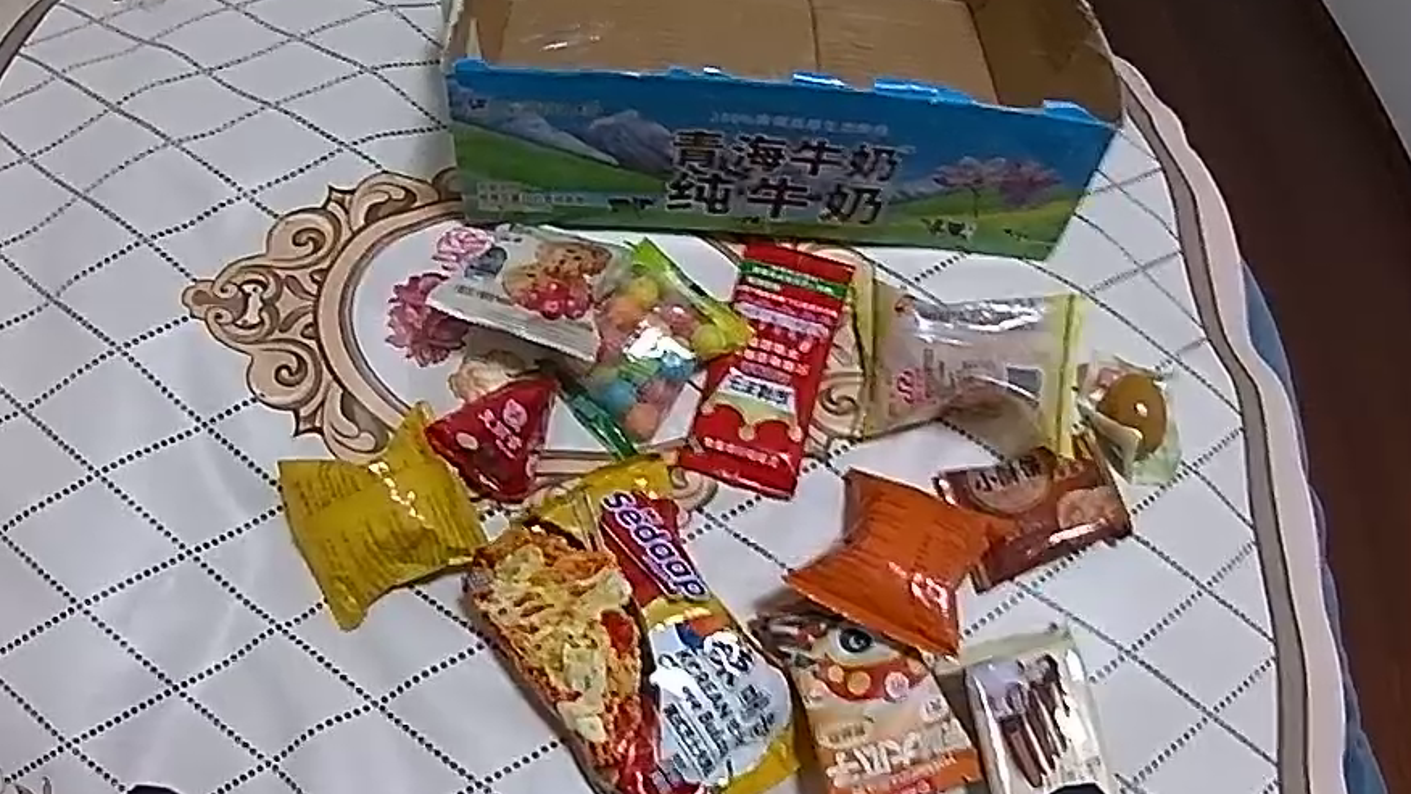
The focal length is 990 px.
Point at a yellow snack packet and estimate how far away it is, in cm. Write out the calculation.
Position in the image: (377, 524)
Endpoints: (301, 553), (456, 475)
Span in pixels = √((456 - 301)² + (553 - 475)²) = 174 px
True span ≈ 7.6 cm
Depth = focal length · true span / span in pixels = 990 · 7.6 / 174 = 43.2 cm
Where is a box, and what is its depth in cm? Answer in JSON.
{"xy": [717, 37], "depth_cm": 50.7}
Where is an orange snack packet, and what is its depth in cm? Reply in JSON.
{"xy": [906, 553], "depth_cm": 41.4}
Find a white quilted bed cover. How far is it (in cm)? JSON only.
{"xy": [163, 248], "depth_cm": 45.3}
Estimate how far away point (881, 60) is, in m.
0.510
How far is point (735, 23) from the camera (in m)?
0.512
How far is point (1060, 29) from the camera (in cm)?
44.1
